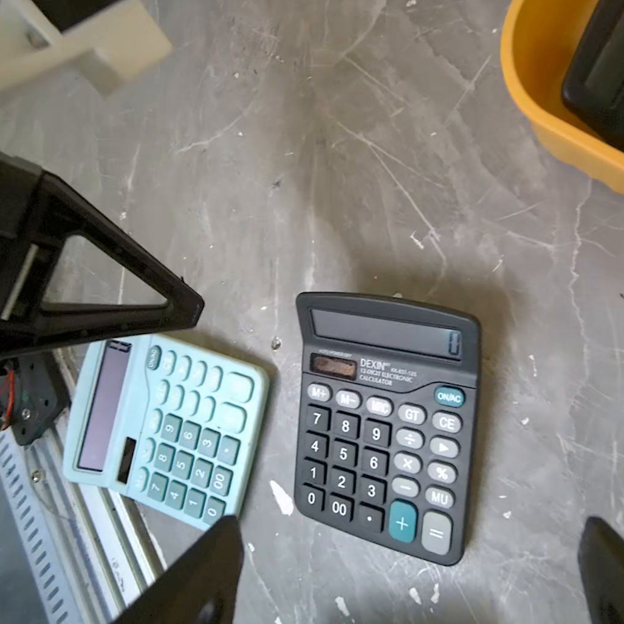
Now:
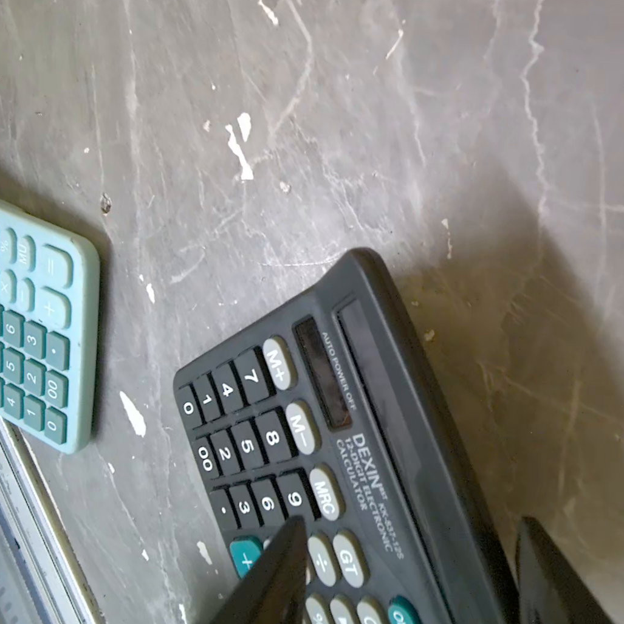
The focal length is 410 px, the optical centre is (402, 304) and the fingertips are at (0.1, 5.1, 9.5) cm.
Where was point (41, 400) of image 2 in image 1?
[203, 491]
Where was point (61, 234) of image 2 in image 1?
[245, 364]
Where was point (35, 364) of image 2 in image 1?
[205, 462]
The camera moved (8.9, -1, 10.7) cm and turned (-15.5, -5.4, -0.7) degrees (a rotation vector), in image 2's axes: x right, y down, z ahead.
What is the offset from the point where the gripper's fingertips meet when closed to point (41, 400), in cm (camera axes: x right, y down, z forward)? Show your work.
Match in image 1: (203, 491)
Lens distortion: small
Without the rotation = (203, 491) rotated by (15.5, 5.4, 0.7) degrees = (261, 363)
Disparity in x = 261 - 41 = 220 px
Pixels from centre = 261 - 402 = -141 px
Depth = (focal length * move right - pixels from centre * move ahead) / disparity = (410 * 8.9 - (-141) * 10.7) / 220 = (3649 - (-1508.7)) / 220 = 5157.7 / 220 = 23.4 cm
Right of the camera: about -20.7 cm
Down from the camera: about 5.1 cm
Offset = (right, down, depth) - fingertips = (-20.7, 5.1, 23.4) - (0.1, 5.1, 9.5) = (-20.8, 0.0, 13.9) cm
Between the fingers? no
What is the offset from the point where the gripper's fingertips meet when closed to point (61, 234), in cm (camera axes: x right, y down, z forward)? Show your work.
Match in image 1: (245, 364)
Lens distortion: small
Without the rotation = (245, 364) rotated by (15.5, 5.4, 0.7) degrees = (288, 251)
Disparity in x = 288 - 61 = 227 px
Pixels from centre = 288 - 402 = -114 px
Depth = (focal length * move right - pixels from centre * move ahead) / disparity = (410 * 8.9 - (-114) * 10.7) / 227 = (3649 - (-1219.8)) / 227 = 4868.8 / 227 = 21.4 cm
Right of the camera: about -17.9 cm
Down from the camera: about -3.4 cm
Offset = (right, down, depth) - fingertips = (-17.9, -3.4, 21.4) - (0.1, 5.1, 9.5) = (-18.0, -8.5, 11.9) cm
Between the fingers? no
